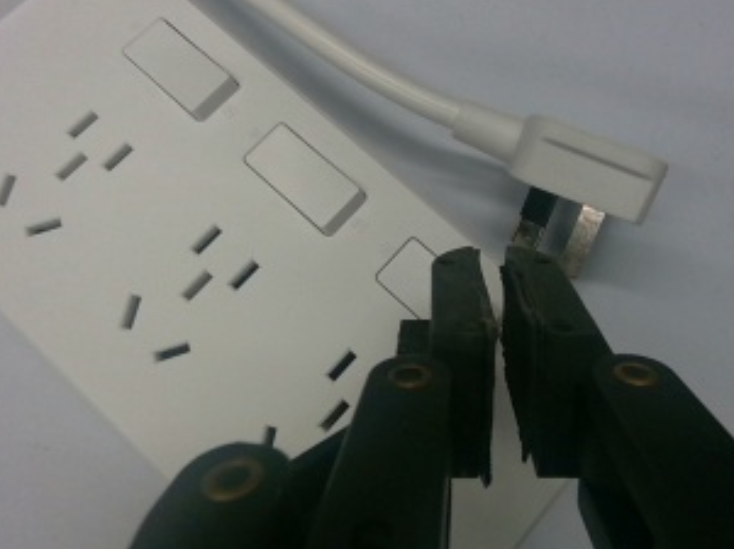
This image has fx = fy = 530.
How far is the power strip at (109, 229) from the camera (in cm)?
12.4
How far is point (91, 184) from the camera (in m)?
0.127
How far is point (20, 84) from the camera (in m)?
0.132
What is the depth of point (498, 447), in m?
0.110
